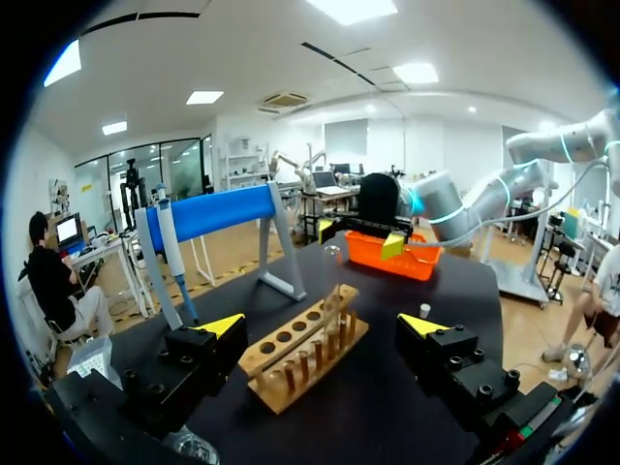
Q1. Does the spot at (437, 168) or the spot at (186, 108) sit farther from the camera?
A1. the spot at (437, 168)

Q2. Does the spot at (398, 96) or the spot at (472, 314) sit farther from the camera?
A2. the spot at (398, 96)

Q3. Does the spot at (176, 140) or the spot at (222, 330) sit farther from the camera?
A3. the spot at (176, 140)

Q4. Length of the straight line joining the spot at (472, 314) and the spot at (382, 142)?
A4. 551 cm

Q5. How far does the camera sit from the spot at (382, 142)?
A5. 490 cm

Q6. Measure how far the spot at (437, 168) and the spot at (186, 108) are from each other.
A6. 576 cm

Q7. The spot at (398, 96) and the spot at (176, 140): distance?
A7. 544 cm

